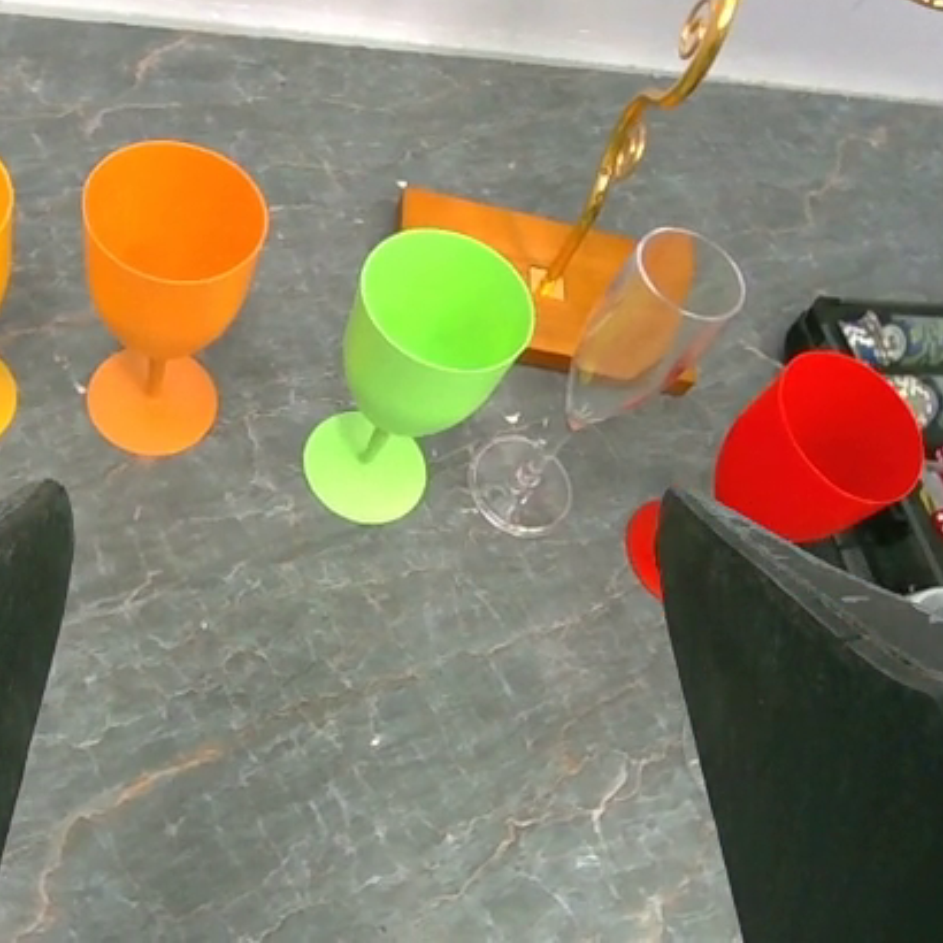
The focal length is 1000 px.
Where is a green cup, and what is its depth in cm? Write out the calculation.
Pixel: (442, 309)
Edges: (345, 334), (466, 417)
Apparent size = sqrt((466 - 345)^2 + (417 - 334)^2) = 147 px
Physical size ≈ 7.0 cm
Depth = focal length * physical size / apparent size = 1000 * 7.0 / 147 = 47.6 cm
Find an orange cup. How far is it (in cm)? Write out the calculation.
Pixel: (173, 205)
Edges: (93, 297), (244, 297)
Apparent size = 244 - 93 = 151 px
Physical size ≈ 6.8 cm
Depth = focal length * physical size / apparent size = 1000 * 6.8 / 151 = 45.0 cm
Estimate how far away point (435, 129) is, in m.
0.775
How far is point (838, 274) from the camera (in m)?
0.806
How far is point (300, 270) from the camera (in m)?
0.663
